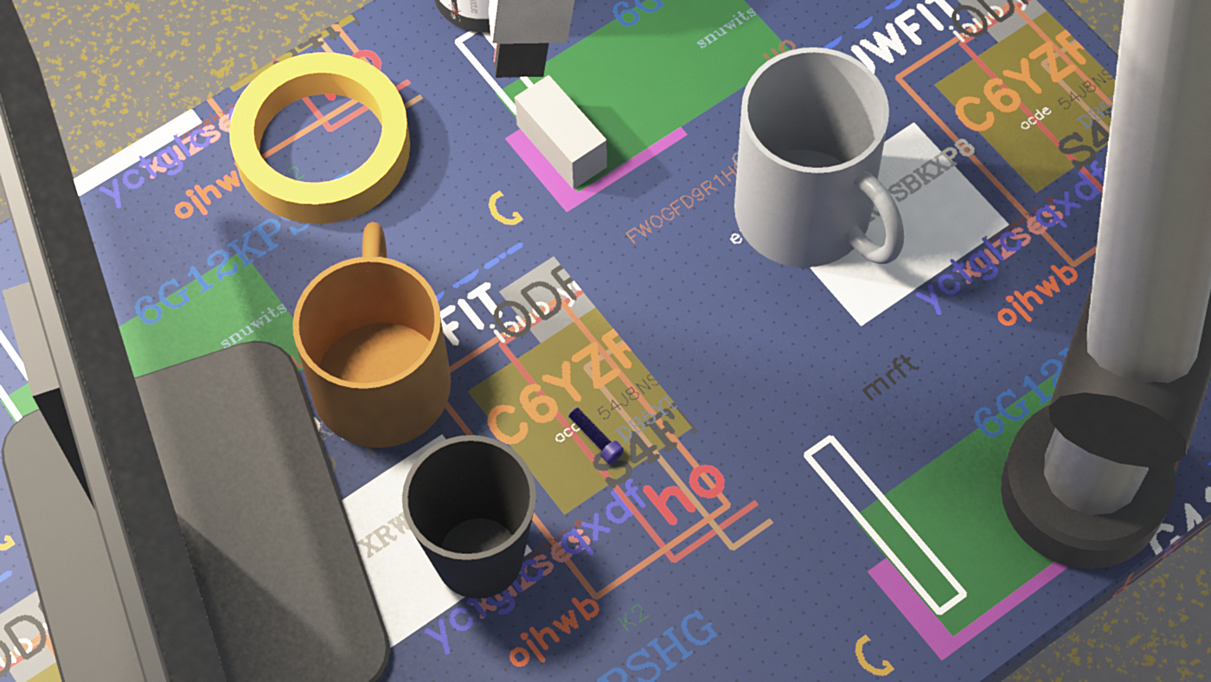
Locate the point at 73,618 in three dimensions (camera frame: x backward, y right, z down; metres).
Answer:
(-1.246, -0.285, 0.148)

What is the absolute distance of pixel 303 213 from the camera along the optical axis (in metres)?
1.352

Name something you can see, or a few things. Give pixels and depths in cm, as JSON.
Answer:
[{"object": "block", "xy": [560, 131], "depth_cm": 135.2}, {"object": "bolt", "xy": [597, 436], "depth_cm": 129.0}]

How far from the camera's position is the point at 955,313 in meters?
1.331

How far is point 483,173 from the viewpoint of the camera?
54.20 inches

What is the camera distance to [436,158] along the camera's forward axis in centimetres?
138.2

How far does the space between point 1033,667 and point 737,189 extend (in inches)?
27.21

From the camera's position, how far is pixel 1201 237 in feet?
3.238

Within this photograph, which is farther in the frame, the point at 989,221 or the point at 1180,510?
the point at 989,221

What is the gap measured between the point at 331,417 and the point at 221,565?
10.0cm

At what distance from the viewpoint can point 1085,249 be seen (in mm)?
1349

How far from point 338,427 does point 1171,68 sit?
1.861ft

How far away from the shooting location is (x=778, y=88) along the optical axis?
1.309 metres

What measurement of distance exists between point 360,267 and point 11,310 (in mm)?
276

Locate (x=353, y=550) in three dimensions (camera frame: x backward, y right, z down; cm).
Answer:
(-126.1, -13.7, 11.3)

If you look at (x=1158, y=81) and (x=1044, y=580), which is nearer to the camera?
(x=1158, y=81)

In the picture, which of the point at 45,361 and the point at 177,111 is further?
the point at 177,111

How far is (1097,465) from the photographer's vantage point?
1.185m
